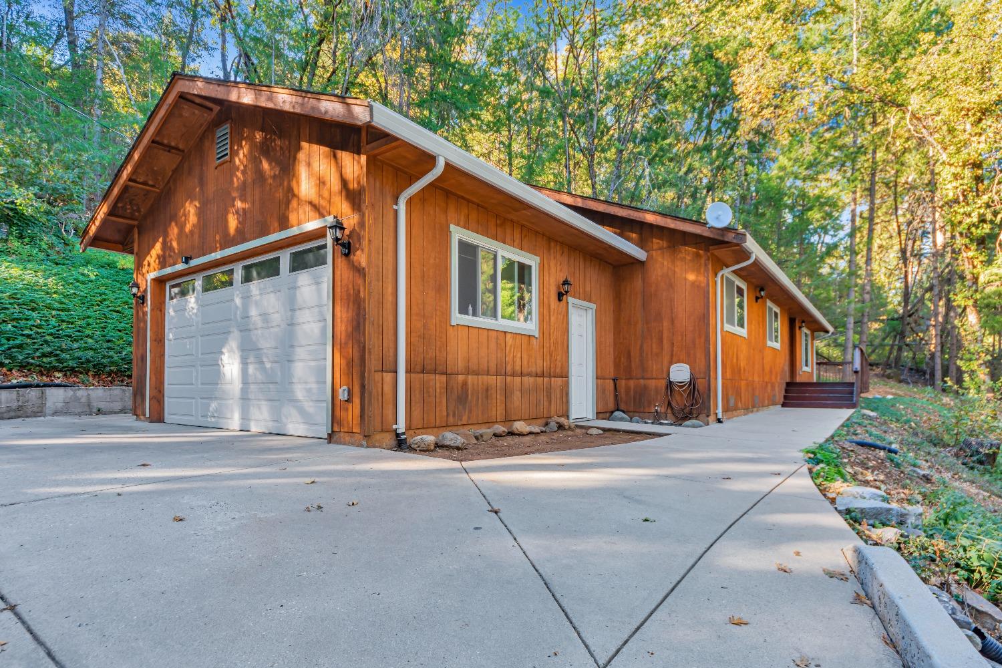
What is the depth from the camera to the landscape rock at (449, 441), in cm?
502.0
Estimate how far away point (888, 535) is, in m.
2.639
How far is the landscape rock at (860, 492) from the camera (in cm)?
330.4
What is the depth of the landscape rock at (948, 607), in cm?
185.7
